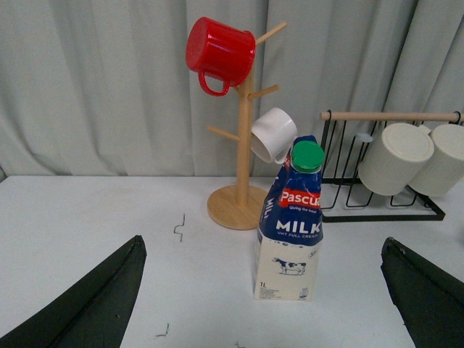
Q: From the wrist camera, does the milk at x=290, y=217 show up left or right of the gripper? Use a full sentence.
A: From the hand's current position, the milk at x=290, y=217 is to the right.
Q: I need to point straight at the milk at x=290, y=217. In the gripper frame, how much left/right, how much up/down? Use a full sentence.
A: The alignment correction needed for the milk at x=290, y=217 in the gripper frame is 50 mm to the right and 111 mm down.
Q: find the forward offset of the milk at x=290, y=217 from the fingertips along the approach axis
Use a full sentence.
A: The fingertips would draw level with the milk at x=290, y=217 after a forward move of 156 mm.
